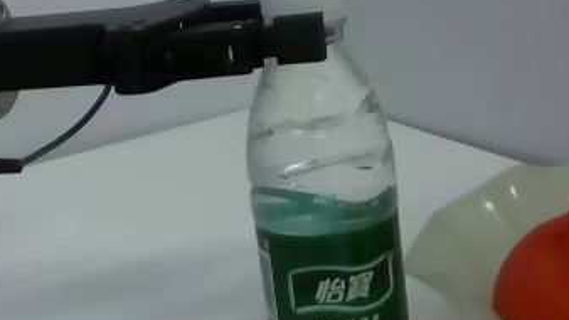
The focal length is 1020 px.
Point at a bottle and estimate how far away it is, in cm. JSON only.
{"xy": [322, 154], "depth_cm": 38.4}
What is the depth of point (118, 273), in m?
0.619
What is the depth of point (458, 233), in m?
0.486
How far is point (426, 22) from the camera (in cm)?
76.7
